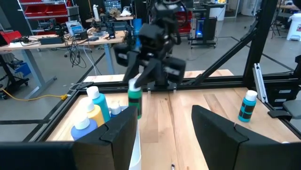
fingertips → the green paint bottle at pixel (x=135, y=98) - 234 mm
